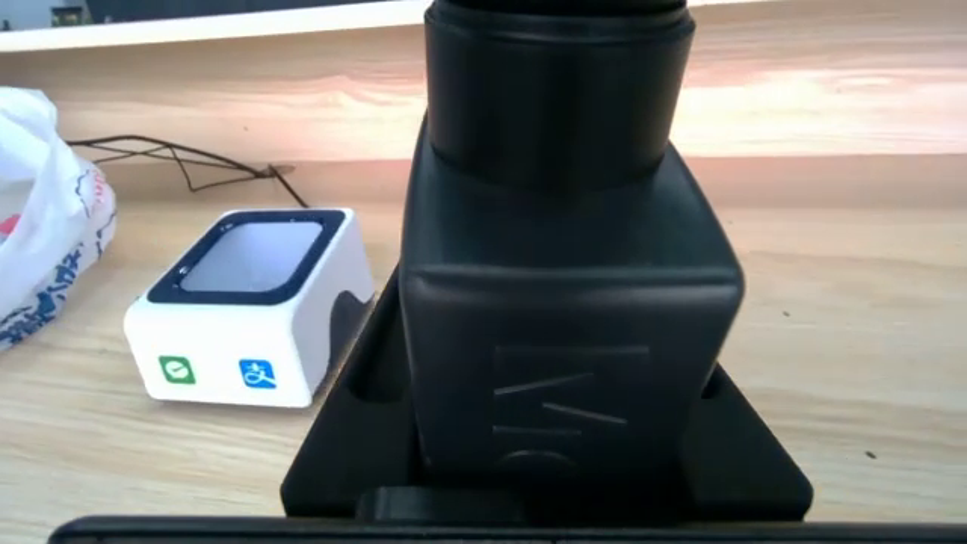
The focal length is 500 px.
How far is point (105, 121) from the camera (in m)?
0.66
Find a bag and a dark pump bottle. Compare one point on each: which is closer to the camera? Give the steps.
Bag: at (55, 191), depth: about 37.2 cm
Dark pump bottle: at (571, 272), depth: about 5.4 cm
Depths: 5.4 < 37.2
Answer: dark pump bottle
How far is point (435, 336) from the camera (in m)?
0.06
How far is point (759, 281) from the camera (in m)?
0.34
